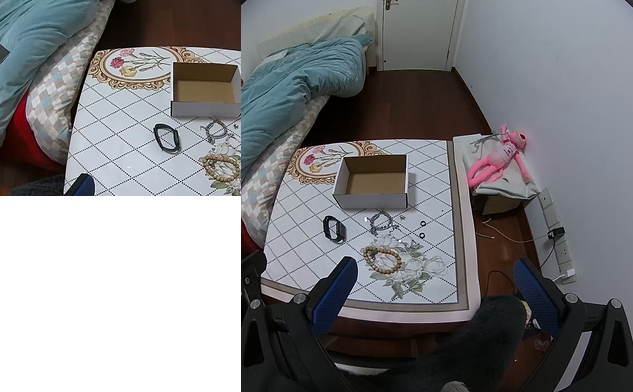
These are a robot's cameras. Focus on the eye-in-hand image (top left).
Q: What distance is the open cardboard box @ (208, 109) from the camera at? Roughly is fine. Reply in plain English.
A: Close to 38 cm.
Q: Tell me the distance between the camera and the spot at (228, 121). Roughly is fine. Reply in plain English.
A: 40 cm from the camera.
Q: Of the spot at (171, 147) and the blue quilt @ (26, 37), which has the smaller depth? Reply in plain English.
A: Pretty sure it's the spot at (171, 147).
